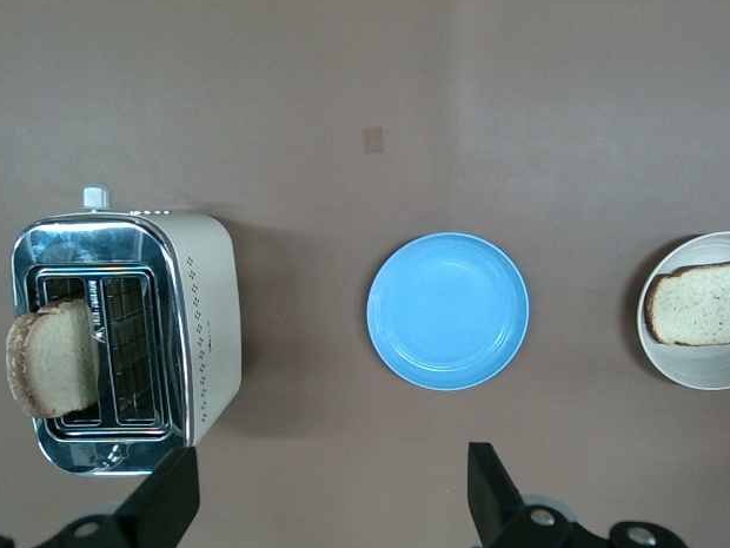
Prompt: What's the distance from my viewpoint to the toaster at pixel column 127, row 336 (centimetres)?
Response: I'd estimate 44.4 cm.

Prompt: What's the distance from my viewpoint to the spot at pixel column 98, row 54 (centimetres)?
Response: I'd estimate 54.9 cm.

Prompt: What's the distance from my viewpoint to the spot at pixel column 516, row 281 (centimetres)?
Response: I'd estimate 55.5 cm.

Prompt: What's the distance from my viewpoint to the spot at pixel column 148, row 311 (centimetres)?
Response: I'd estimate 40.8 cm.

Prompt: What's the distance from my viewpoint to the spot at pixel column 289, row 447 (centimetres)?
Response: I'd estimate 61.2 cm.

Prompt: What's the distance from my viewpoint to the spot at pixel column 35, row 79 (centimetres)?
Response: I'd estimate 55.4 cm.

